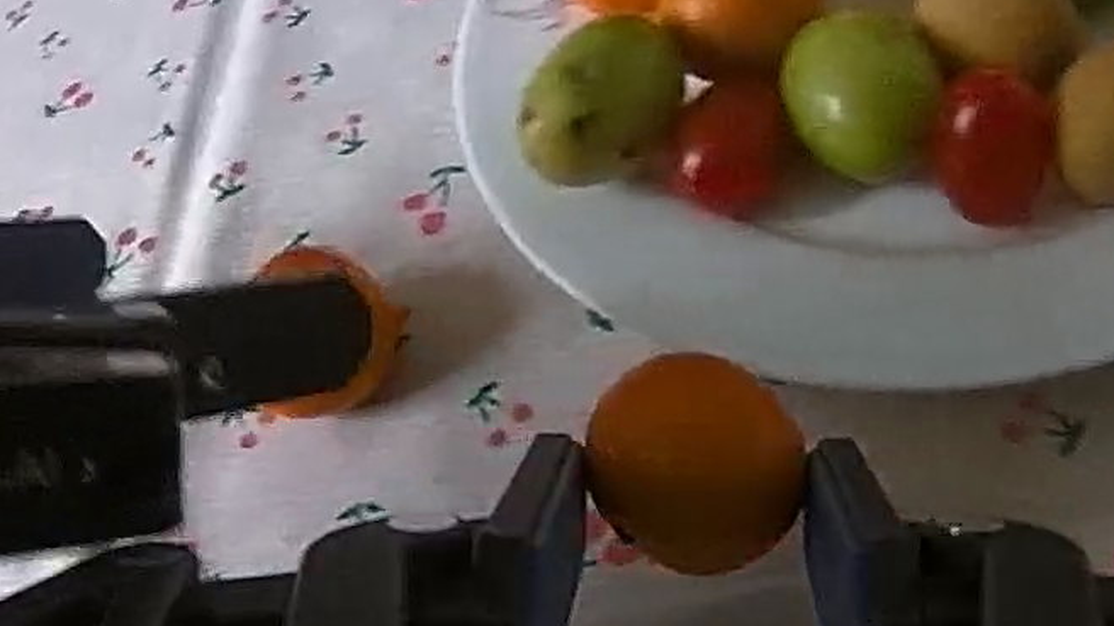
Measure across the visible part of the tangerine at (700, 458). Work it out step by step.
Actual size ~ 2.3 cm
Opposite edges: (613, 530), (776, 397)
Size in pixels = sqrt((776 - 613)**2 + (530 - 397)**2) = 210 px
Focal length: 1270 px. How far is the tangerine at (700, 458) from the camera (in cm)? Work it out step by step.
Depth = focal length * actual size / size in pixels = 1270 * 2.3 / 210 = 13.9 cm
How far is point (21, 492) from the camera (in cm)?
11.9
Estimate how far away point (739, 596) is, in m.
0.188
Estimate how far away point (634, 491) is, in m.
0.134
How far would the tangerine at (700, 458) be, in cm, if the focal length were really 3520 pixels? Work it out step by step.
Depth = focal length * actual size / size in pixels = 3520 * 2.3 / 210 = 38.6 cm
